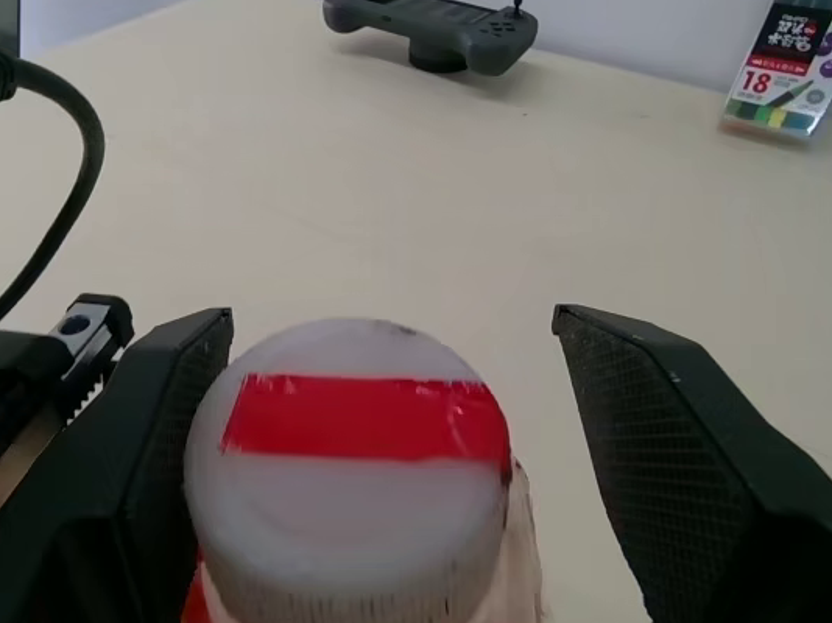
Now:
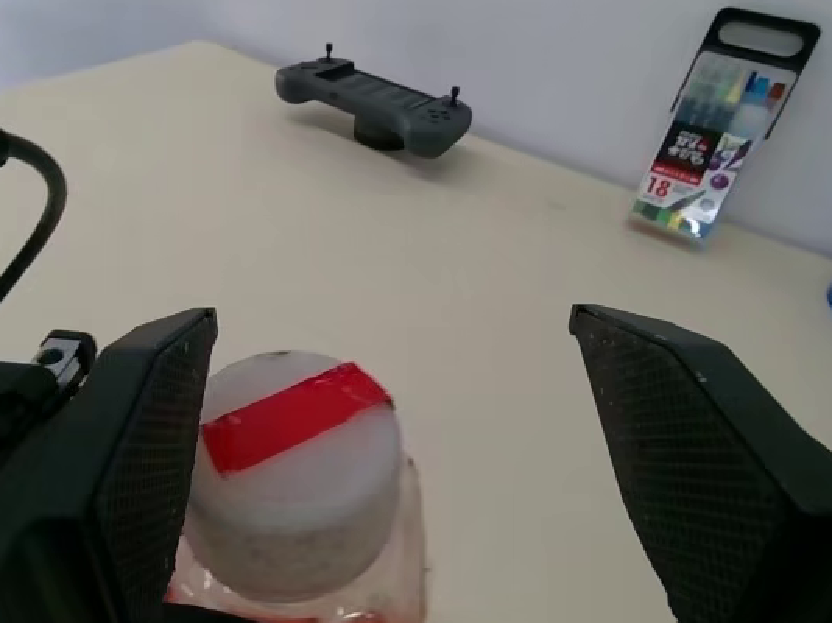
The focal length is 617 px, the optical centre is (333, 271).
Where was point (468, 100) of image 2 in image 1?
[530, 10]
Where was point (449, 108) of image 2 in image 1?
[512, 19]
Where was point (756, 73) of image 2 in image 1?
out of view
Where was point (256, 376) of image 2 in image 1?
moved
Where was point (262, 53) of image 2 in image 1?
out of view
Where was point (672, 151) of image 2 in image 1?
[772, 40]
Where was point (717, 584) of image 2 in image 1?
on the gripper
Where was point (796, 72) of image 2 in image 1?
out of view
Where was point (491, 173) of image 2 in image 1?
[562, 87]
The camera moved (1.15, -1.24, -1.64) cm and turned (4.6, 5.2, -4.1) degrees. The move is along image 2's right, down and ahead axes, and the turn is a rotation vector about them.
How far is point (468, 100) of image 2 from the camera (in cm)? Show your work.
Same point in image 1: (530, 10)
Lens distortion: small
With the camera's turn undone = (530, 10) rotated by (-4.6, -5.2, 4.1) degrees = (481, 84)
Parallax in y = 84 - 100 = -16 px
Pixels from centre = 84 - 271 = -187 px
Depth = (focal length * move down - pixels from centre * move ahead) / parallax = (617 * (-1.24) - (-187) * (-1.64)) / (-16) = (-765.08 - 306.68) / (-16) = -1071.76 / (-16) = 67.0 cm
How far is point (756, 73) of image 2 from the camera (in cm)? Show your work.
Same point in image 1: out of view, so can't triangulate
Depth by eye ~ 49.7 cm
